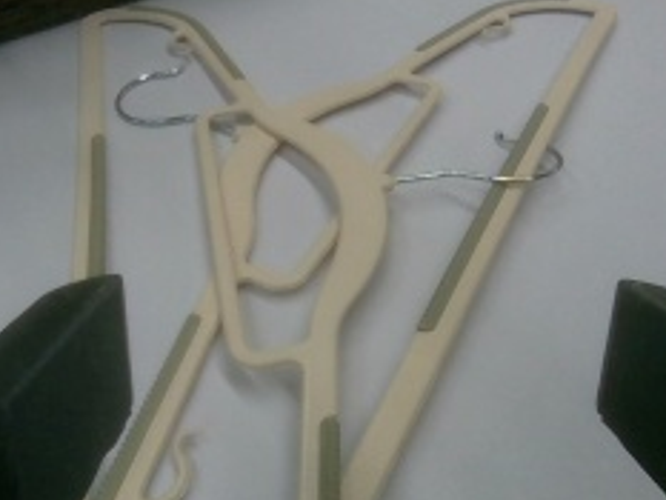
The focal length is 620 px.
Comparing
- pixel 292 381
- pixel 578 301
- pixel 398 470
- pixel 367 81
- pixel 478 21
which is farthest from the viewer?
pixel 478 21

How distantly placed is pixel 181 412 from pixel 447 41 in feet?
0.837

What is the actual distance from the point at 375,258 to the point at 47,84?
0.693ft

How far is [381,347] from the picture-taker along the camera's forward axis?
0.211m

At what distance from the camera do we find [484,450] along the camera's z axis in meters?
0.186

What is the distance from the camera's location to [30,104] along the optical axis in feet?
1.026

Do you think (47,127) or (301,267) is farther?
(47,127)

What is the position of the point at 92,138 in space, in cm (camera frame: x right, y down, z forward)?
(-11.5, -5.3, 29.3)

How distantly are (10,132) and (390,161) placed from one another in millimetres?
184

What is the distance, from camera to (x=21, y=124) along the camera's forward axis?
30.1cm

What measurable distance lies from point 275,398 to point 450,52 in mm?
233

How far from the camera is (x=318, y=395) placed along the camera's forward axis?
0.194 m

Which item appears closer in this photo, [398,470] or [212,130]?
[398,470]

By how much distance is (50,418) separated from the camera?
0.073 meters

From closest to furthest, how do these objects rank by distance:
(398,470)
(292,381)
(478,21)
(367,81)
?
1. (398,470)
2. (292,381)
3. (367,81)
4. (478,21)

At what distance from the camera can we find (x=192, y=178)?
10.79 inches

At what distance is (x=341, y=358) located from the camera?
0.207 m

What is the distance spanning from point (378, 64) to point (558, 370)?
200 millimetres

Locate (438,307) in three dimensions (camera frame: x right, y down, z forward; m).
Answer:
(0.037, 0.020, 0.218)

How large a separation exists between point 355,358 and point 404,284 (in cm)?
3.8

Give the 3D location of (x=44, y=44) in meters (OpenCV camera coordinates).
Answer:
(-0.167, -0.119, 0.355)

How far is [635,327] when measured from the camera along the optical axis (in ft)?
0.308
